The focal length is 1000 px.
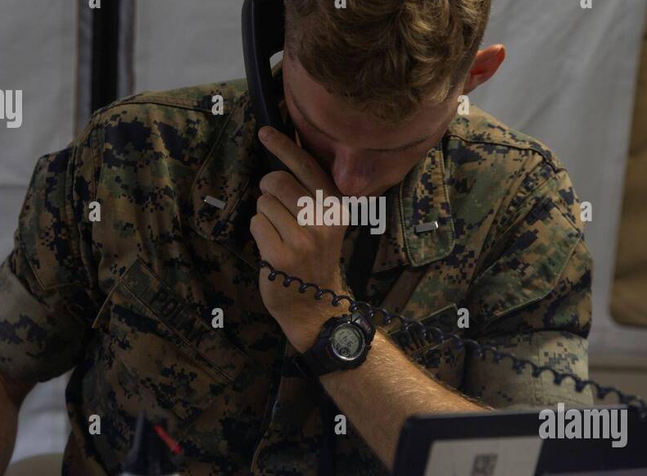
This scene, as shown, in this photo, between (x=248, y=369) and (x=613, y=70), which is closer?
(x=248, y=369)

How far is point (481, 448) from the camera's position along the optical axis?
68 cm

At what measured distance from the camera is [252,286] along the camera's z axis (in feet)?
4.68

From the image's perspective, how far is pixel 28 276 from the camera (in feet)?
4.55

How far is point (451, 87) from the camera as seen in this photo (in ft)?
3.91

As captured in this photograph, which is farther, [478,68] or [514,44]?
[514,44]

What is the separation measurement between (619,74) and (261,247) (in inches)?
52.5

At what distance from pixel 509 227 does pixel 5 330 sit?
0.72m

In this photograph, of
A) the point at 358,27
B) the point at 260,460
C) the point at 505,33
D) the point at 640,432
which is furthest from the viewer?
the point at 505,33

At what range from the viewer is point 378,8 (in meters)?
1.11

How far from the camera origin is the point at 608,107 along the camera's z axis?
7.45 ft

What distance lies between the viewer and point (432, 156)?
1476 mm

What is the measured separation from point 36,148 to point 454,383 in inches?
51.3

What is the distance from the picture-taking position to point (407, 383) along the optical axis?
45.1 inches

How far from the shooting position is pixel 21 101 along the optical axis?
2288 mm

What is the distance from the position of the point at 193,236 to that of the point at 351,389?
1.26 feet

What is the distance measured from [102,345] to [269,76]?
451 millimetres

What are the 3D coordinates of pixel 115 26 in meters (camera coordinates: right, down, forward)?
(-0.47, -0.48, 2.28)

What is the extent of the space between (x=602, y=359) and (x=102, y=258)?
136 centimetres

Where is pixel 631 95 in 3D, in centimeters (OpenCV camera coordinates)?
(70, -32, 226)

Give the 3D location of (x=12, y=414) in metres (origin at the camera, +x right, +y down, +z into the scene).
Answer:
(-0.43, 0.25, 1.40)

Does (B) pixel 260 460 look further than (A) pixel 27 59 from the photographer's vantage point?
No

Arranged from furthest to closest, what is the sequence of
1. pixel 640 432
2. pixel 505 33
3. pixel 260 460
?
pixel 505 33 → pixel 260 460 → pixel 640 432
